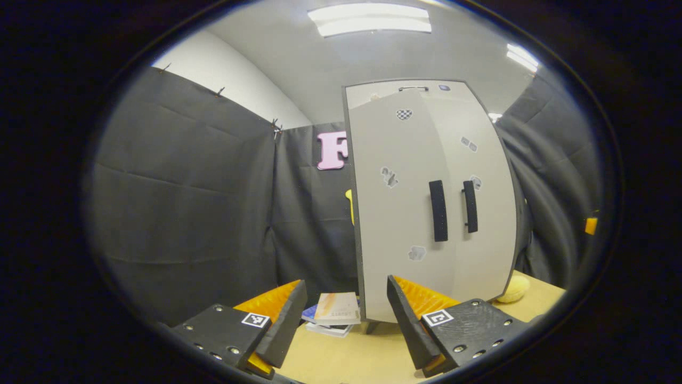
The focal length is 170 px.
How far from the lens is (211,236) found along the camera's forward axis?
641 millimetres

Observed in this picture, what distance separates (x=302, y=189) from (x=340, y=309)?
0.86 meters

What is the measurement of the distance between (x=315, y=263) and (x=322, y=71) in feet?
8.93

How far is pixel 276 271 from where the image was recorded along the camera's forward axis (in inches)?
39.43

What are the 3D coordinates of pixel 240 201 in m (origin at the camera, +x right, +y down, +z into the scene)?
(-0.603, 0.046, 0.891)

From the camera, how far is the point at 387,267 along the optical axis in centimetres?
45.1

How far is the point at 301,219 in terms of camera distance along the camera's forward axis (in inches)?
42.47

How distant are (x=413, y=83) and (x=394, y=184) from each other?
1.648ft

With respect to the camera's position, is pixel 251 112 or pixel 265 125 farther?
pixel 265 125

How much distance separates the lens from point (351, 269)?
97.6cm

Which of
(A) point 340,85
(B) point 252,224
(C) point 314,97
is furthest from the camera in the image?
(C) point 314,97

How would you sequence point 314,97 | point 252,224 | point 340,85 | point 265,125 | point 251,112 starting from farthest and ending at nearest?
point 314,97, point 340,85, point 265,125, point 251,112, point 252,224

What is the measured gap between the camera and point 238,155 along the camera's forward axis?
0.95 m

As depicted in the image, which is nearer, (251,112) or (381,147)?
(381,147)

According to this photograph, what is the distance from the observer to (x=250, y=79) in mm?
1379

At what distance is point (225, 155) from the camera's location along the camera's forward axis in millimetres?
838

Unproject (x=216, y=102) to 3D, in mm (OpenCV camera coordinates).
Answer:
(-854, -718, 756)

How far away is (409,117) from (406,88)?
7.30 inches

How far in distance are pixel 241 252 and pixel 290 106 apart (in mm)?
2603

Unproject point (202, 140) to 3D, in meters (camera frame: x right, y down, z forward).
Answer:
(-0.782, -0.349, 0.674)

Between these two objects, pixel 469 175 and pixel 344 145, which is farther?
pixel 344 145

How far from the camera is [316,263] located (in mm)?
1007

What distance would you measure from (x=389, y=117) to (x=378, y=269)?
0.55m
